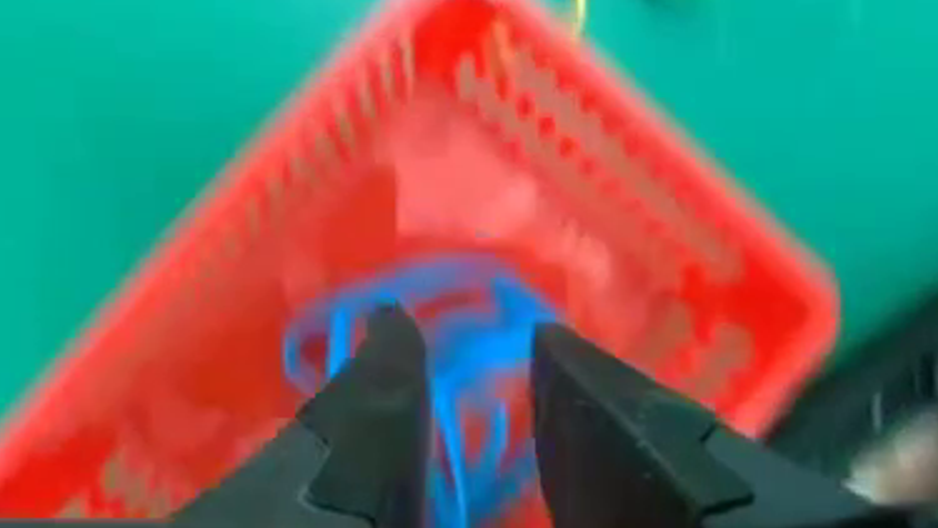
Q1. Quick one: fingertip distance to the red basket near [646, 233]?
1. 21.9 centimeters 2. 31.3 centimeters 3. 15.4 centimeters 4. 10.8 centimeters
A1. 4

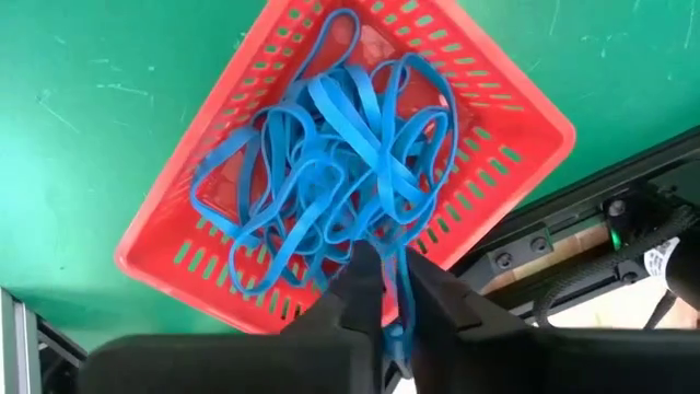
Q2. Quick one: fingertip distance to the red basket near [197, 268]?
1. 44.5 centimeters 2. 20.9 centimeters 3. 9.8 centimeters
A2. 3

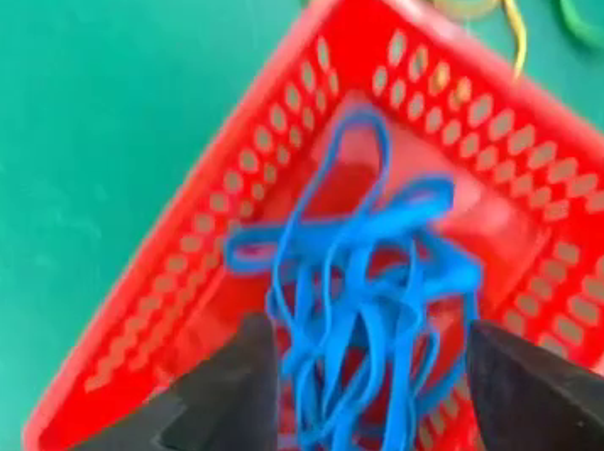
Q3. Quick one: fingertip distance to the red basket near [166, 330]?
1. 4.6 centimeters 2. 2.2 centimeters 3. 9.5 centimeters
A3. 3

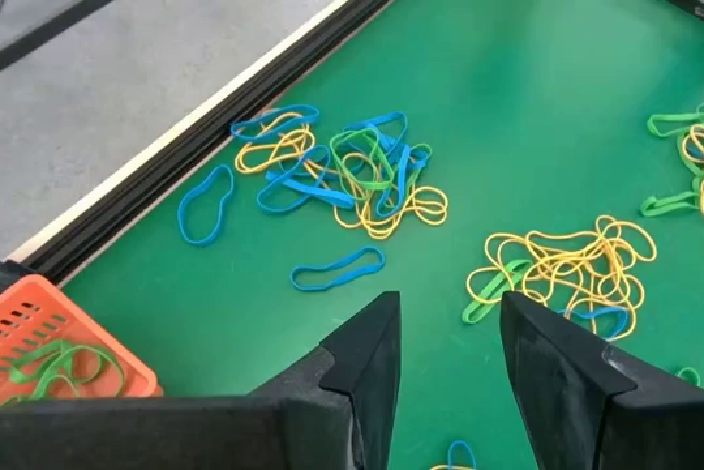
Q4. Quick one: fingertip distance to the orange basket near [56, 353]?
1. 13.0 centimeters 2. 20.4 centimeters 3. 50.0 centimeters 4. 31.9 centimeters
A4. 4

